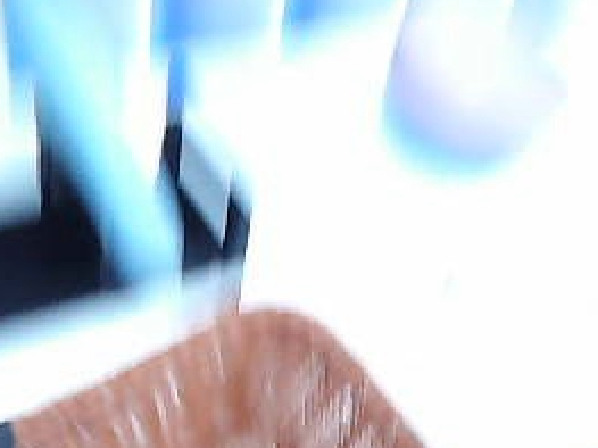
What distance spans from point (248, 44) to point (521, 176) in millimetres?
266

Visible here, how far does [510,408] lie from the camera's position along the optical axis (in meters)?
0.652

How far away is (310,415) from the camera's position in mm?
534

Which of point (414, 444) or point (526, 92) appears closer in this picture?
point (414, 444)

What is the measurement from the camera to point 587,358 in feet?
2.254

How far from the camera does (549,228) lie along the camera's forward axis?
30.53 inches

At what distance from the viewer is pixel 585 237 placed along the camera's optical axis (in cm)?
77.5

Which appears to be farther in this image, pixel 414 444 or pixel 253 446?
pixel 253 446

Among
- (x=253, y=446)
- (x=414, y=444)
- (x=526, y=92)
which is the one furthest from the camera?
(x=526, y=92)

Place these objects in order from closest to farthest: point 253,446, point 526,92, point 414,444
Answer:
point 414,444, point 253,446, point 526,92

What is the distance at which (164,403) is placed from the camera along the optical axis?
0.517 metres

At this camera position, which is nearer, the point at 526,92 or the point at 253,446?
the point at 253,446

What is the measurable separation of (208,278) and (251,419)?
15.8 centimetres

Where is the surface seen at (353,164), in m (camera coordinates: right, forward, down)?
(0.043, 0.813, -0.047)

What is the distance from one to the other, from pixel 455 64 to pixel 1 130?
33.2 centimetres

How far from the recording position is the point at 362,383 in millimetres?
514

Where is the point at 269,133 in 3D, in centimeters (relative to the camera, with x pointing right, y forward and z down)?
(-2.3, 82.3, -7.2)

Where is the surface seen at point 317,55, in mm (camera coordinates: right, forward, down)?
(16, 917, -149)

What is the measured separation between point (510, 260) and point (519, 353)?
0.091 m

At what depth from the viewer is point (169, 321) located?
2.169ft

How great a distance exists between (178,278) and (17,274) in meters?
0.102

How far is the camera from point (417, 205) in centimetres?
78.8

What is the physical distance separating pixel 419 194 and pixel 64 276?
28.7cm
